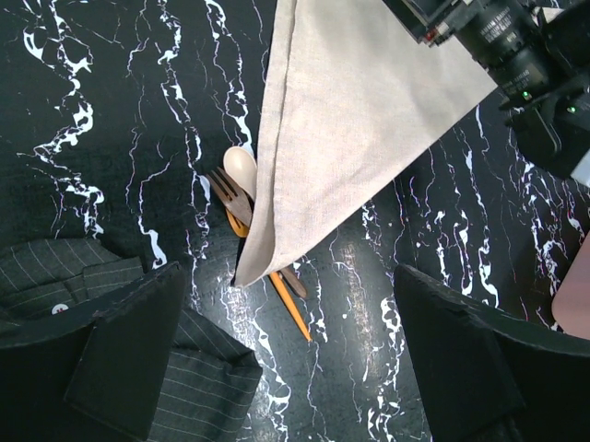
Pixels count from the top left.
**Question:** Compute the distance from the fingertips to the dark brown fork at x=232, y=195. Give it in metres. A rough figure will do.
**Answer:** The dark brown fork at x=232, y=195 lies roughly 0.22 metres from the fingertips.

**Question:** Are the jaws nearer the napkin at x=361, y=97 or the spoon at x=241, y=166?
**Answer:** Comparing the napkin with the spoon at x=241, y=166, the fingertips are nearer to the spoon.

